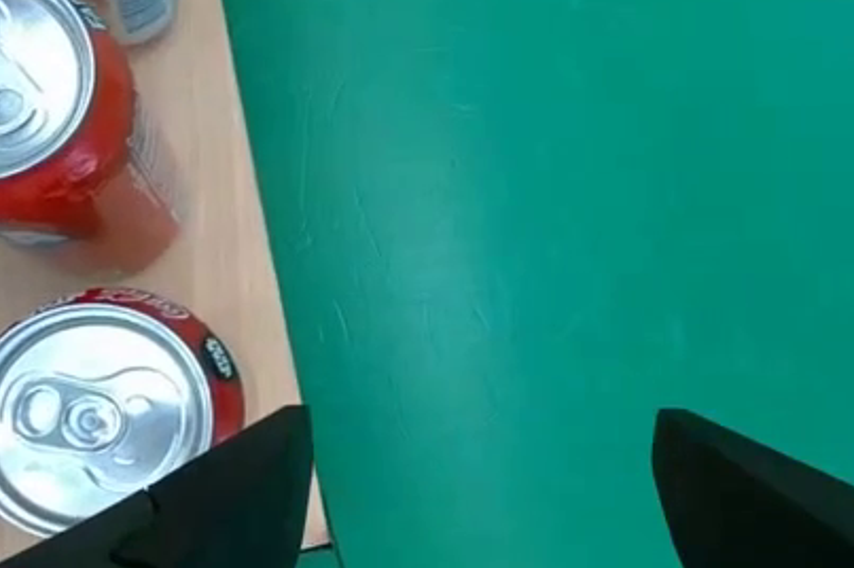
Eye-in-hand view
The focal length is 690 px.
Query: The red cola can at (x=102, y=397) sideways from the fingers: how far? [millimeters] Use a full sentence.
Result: For the fingers to line up with the red cola can at (x=102, y=397), the hand should shift 81 mm left.
